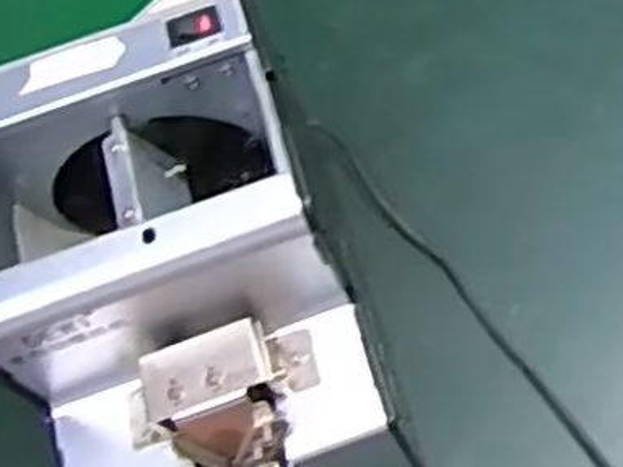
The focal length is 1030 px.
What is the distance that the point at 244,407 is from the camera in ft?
1.264

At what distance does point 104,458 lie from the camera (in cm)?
42.6

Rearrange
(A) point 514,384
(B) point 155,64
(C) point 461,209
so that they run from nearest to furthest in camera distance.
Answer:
(B) point 155,64
(A) point 514,384
(C) point 461,209

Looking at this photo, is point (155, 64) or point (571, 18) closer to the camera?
point (155, 64)

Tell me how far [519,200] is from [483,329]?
0.238 feet

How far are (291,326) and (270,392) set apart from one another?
0.031m

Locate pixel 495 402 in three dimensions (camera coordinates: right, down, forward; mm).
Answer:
(82, 75, 453)

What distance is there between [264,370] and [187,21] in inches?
5.32

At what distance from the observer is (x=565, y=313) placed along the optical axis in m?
0.468

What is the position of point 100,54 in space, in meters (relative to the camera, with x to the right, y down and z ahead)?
(-0.078, -0.068, 0.403)

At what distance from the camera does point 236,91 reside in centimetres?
41.2

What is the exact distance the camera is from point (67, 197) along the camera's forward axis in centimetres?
45.7

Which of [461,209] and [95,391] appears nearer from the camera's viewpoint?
[95,391]

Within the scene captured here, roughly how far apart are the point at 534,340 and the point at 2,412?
25.3 centimetres

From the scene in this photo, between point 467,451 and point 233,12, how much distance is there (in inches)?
8.31

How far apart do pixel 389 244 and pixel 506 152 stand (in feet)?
0.273

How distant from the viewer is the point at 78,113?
1.396ft

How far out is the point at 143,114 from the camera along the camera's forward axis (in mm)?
424

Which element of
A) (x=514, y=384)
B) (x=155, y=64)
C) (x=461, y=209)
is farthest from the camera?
(x=461, y=209)

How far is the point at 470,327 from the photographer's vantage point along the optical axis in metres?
0.469

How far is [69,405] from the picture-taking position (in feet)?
1.406

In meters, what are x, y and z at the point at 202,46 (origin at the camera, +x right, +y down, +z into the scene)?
(-0.040, -0.071, 0.397)

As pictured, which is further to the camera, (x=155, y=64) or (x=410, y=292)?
(x=410, y=292)
